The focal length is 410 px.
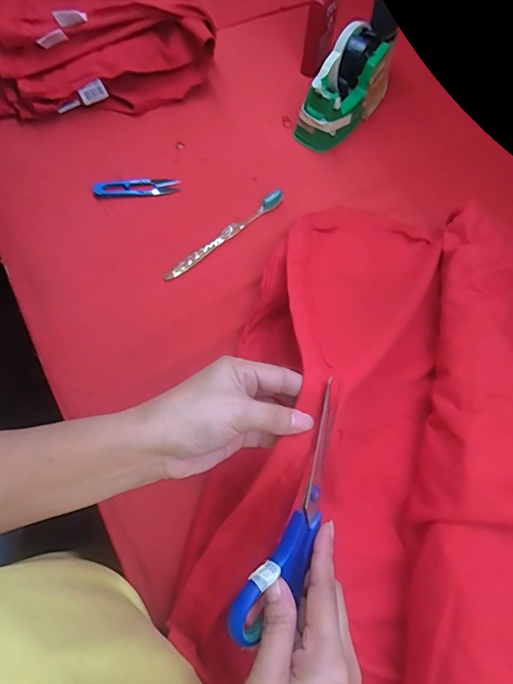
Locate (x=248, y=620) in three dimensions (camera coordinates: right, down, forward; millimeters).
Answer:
(-5, 180, 267)

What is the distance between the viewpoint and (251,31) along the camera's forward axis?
636mm

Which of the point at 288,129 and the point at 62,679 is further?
the point at 288,129

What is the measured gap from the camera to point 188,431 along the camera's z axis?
0.822 feet

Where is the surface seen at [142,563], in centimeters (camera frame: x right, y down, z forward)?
(-10.3, 20.0, 37.4)

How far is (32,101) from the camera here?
1.721ft

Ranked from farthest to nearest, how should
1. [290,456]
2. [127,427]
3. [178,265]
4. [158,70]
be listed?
[158,70], [178,265], [290,456], [127,427]

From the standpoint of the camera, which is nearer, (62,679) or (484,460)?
(62,679)

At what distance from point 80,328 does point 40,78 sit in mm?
340

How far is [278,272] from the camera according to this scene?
1.435ft

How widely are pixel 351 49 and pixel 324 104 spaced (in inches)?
2.74

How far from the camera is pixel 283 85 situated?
59.4cm

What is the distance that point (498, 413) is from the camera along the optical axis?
348 millimetres

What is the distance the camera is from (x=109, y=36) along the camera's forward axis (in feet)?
1.711

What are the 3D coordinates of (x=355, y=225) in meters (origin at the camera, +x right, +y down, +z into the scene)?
(0.114, -0.134, 0.475)

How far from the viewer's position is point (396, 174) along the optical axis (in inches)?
22.07

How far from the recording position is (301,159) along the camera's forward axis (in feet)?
1.832

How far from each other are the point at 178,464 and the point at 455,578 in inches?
9.06

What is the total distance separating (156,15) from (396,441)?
1.919 feet

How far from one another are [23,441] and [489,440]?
349mm

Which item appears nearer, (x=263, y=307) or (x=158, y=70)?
(x=263, y=307)

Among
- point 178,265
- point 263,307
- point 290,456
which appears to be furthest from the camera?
point 178,265

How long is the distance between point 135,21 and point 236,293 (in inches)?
14.61
